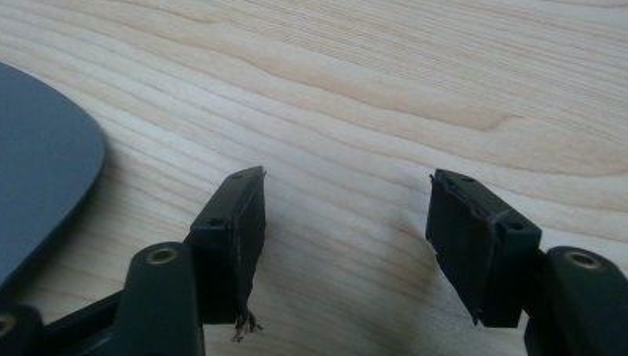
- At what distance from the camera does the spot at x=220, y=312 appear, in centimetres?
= 7.2
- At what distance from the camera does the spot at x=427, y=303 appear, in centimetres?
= 10.3
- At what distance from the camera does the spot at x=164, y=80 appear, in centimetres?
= 13.7
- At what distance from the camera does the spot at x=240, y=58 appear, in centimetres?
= 14.5
